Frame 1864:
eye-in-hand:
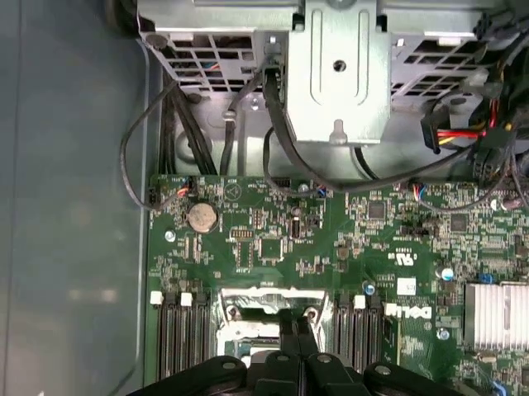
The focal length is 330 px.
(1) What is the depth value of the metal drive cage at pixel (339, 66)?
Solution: ~15.8 cm
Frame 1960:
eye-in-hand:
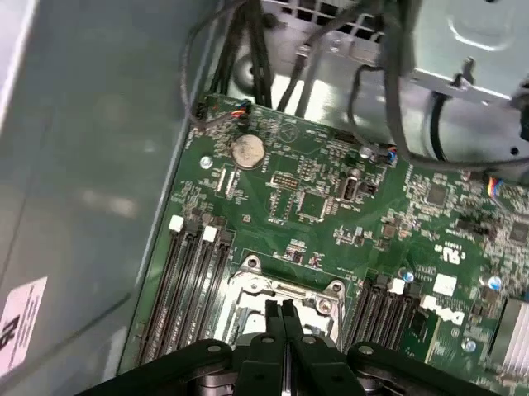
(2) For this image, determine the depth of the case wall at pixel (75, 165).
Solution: ~10.6 cm
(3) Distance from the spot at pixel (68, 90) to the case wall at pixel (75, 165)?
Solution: ~2.5 cm
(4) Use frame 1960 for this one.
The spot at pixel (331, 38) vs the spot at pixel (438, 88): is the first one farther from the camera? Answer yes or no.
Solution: Yes
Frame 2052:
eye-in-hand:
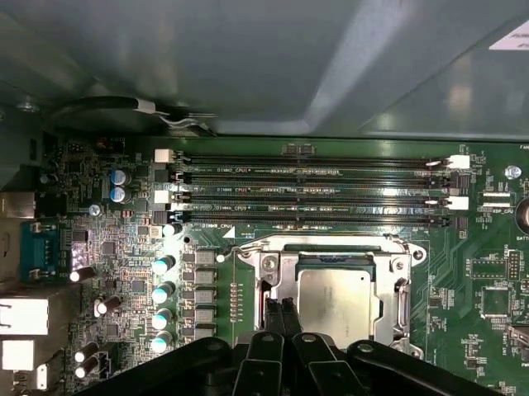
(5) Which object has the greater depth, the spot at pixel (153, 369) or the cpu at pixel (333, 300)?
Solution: The cpu at pixel (333, 300)
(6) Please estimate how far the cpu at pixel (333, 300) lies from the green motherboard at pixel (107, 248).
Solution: ~12.7 cm
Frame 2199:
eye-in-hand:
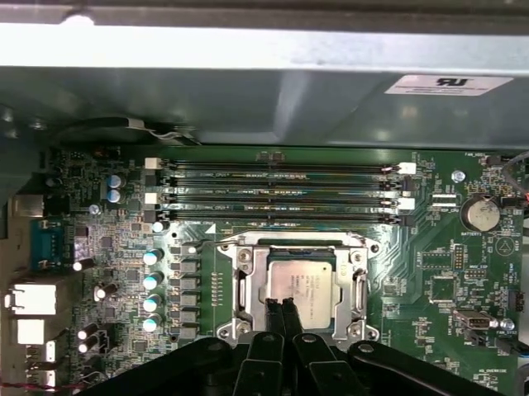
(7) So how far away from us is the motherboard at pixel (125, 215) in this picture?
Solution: ~20.9 cm
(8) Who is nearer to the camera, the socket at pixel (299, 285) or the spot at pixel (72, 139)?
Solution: The spot at pixel (72, 139)
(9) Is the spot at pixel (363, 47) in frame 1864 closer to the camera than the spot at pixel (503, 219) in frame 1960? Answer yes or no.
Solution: Yes
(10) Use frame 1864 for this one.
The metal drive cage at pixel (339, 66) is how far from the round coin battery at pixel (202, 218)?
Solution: ~13.3 cm
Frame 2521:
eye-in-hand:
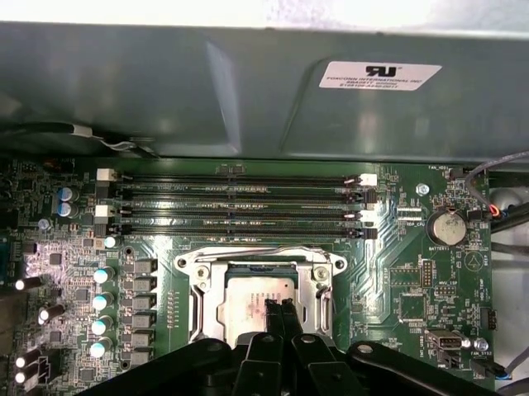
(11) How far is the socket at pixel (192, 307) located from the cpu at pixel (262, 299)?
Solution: ~4.2 cm
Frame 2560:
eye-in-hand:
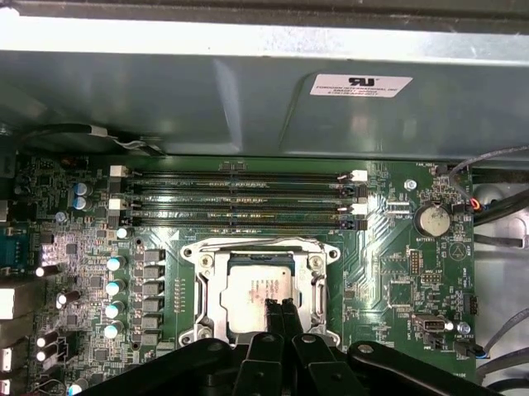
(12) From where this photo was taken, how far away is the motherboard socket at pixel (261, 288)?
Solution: ~20.7 cm
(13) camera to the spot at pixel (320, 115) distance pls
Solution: ~14.0 cm
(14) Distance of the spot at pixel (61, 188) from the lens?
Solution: ~21.5 cm
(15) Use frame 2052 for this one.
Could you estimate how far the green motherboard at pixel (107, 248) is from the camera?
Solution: ~18.0 cm
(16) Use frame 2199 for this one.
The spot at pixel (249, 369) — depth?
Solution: ~8.8 cm
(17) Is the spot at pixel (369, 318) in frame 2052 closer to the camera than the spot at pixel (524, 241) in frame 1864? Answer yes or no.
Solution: Yes
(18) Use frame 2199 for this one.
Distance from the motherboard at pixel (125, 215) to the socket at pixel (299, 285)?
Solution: ~11.9 cm
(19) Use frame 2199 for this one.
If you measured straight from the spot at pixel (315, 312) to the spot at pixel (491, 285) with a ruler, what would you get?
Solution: ~11.8 cm
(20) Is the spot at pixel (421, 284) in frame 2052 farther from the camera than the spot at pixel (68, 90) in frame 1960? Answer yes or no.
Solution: Yes
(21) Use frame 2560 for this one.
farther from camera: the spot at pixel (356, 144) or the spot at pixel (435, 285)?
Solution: The spot at pixel (435, 285)
